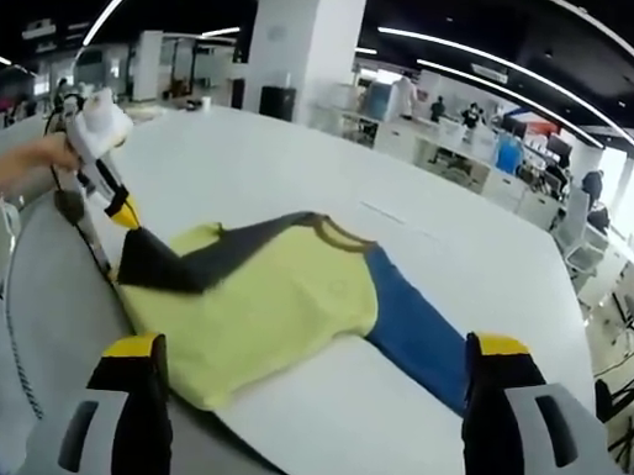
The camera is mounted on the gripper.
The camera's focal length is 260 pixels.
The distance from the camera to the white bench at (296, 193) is 0.666 meters.
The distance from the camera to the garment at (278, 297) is 0.363 meters.
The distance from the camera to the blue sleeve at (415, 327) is 0.356 meters.
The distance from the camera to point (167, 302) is 0.308 meters.
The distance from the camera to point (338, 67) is 2.860 meters.
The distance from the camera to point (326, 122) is 3.236 meters.
